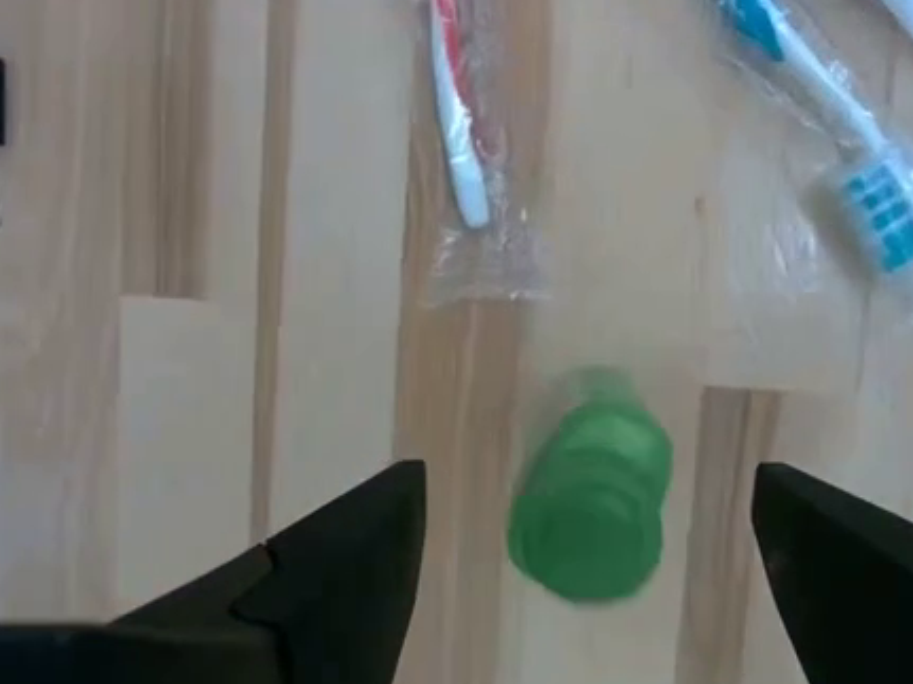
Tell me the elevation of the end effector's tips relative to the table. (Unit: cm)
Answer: 8.7 centimeters
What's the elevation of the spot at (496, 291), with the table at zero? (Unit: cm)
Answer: 0.0 centimeters
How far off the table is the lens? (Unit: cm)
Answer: 19.5 centimeters
